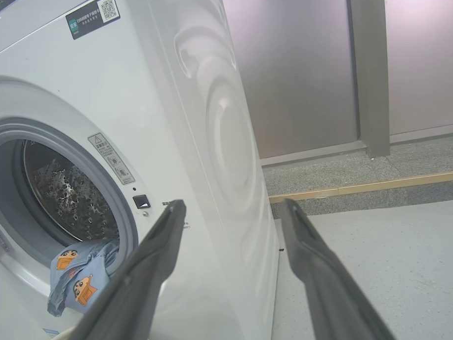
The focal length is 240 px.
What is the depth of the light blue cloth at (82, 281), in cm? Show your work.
True span: about 14.2 cm
Edge pixels: (80, 311), (85, 241)
Apparent span = sqrt((85 - 80)^2 + (311 - 241)^2) = 70 px
Distance from the camera = focal length * true span / apparent span = 240 * 14.2 / 70 = 48.7 cm
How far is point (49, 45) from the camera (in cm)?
28.1
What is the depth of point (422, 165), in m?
0.932
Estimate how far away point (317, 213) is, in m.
1.012
